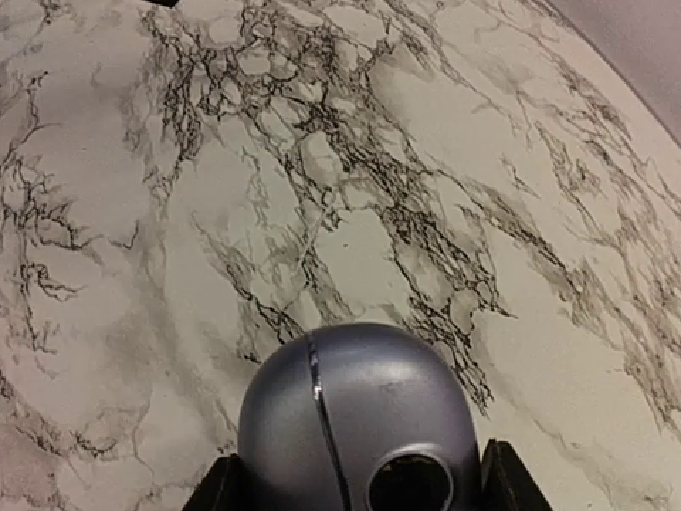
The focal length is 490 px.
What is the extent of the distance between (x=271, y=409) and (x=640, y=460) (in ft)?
0.797

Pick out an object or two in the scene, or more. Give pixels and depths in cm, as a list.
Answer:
- grey case [321, 437]: 8.1 cm
- marble table [321, 111]: 29.7 cm

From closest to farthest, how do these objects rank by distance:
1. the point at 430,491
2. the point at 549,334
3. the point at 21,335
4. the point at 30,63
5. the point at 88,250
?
the point at 430,491, the point at 21,335, the point at 88,250, the point at 549,334, the point at 30,63

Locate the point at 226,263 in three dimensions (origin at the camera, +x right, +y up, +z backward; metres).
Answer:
(-0.056, -0.004, -0.236)

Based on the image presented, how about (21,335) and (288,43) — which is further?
(288,43)

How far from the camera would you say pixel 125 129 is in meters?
0.264

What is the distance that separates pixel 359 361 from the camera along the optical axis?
0.287 feet

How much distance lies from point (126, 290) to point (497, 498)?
19.4 cm

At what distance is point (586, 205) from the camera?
0.304 m

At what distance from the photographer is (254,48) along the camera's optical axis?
31.5 centimetres

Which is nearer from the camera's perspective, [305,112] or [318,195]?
[318,195]

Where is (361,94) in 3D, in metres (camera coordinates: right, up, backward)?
(0.014, 0.106, -0.311)

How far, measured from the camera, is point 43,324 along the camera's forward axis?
0.201m

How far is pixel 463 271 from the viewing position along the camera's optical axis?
25.9 centimetres

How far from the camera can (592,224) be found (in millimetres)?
296

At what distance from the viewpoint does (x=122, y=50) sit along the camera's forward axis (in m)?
0.295

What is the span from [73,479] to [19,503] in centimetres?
2.9

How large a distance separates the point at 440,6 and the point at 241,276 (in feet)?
1.015
